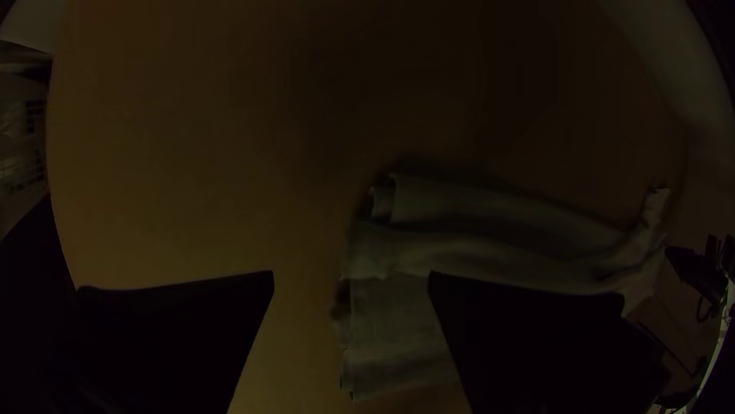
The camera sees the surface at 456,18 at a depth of 0.120 m.
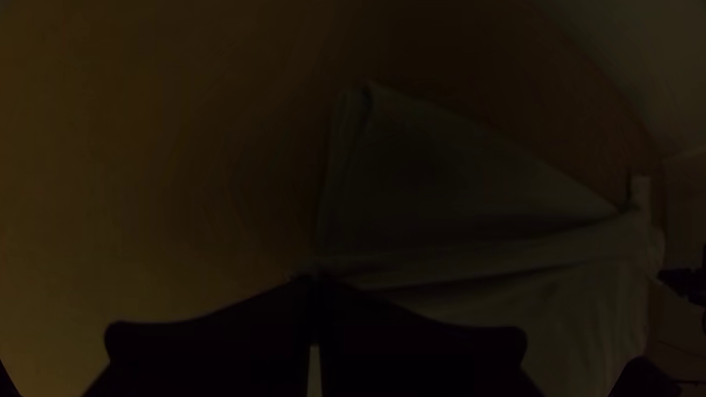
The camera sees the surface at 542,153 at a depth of 0.206 m.
